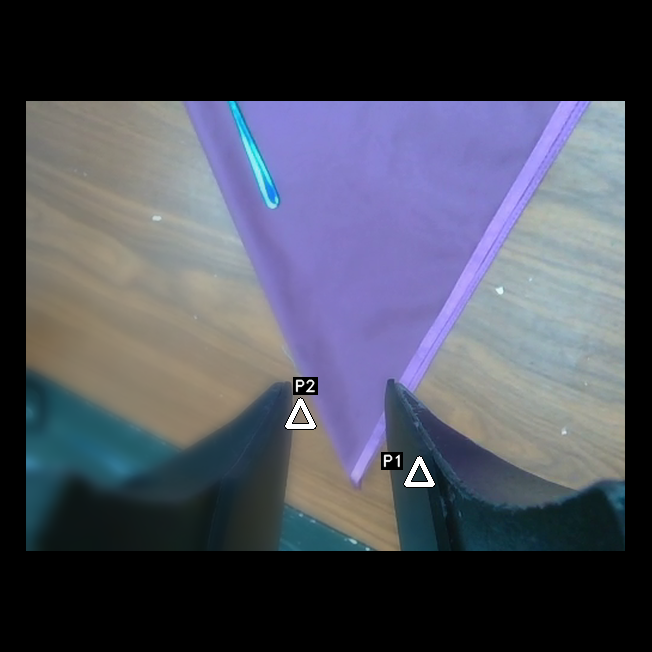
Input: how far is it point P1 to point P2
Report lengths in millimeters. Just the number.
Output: 346
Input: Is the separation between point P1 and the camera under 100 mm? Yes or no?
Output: Yes.
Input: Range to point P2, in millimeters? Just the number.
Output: 421
